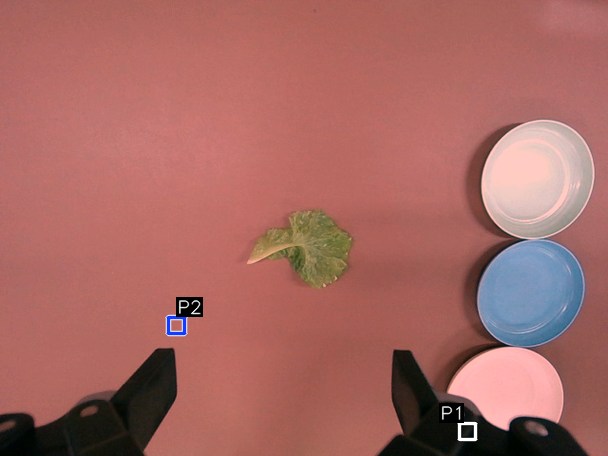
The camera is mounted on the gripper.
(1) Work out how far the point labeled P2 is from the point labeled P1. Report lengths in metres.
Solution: Approx. 0.611 meters
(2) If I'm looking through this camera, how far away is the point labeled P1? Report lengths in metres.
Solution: Approx. 0.096 meters
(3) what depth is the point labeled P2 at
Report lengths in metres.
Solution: Approx. 0.634 meters
